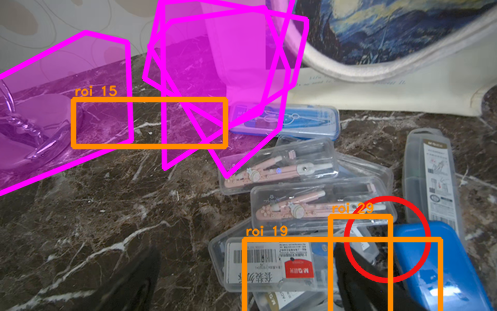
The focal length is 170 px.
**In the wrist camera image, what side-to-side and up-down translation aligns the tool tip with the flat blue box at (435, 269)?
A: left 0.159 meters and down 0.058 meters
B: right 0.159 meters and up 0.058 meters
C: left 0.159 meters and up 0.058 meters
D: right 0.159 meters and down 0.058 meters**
D: right 0.159 meters and down 0.058 meters

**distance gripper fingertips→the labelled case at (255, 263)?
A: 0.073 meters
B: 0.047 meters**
A: 0.073 meters

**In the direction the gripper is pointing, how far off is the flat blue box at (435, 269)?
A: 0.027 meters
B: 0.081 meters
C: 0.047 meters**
A: 0.027 meters

